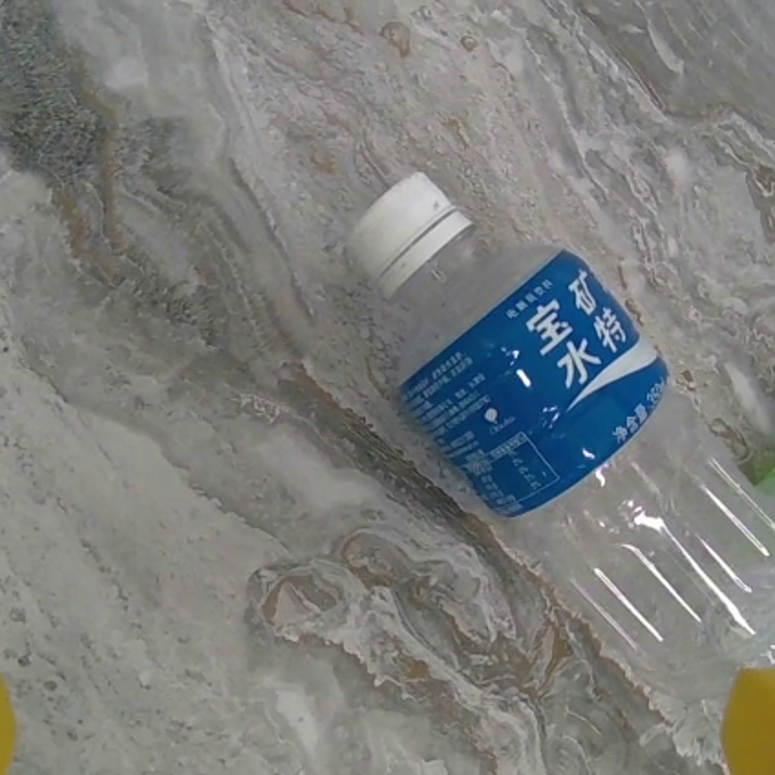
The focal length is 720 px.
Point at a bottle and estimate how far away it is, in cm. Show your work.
Pixel: (532, 379)
Edge pixels: (502, 515), (667, 378)
Apparent size = √((667 − 502)² + (515 − 378)²) = 214 px
Physical size ≈ 5.5 cm
Distance from the camera = focal length × physical size / apparent size = 720 × 5.5 / 214 = 18.5 cm
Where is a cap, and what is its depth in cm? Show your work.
Pixel: (414, 218)
Edge pixels: (360, 267), (444, 194)
Apparent size = √((444 − 360)² + (267 − 194)²) = 111 px
Physical size ≈ 3.0 cm
Distance from the camera = focal length × physical size / apparent size = 720 × 3.0 / 111 = 19.5 cm
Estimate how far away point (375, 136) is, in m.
0.25
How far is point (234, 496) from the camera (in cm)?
19.3
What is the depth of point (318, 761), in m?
0.18
